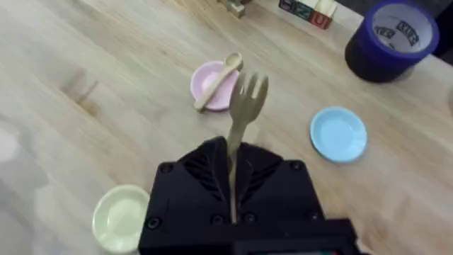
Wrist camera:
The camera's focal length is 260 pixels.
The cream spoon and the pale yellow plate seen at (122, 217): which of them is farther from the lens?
cream spoon
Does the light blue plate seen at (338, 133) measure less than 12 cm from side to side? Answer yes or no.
Yes.
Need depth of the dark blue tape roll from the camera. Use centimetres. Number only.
40.4
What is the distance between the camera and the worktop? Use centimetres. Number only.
41.2
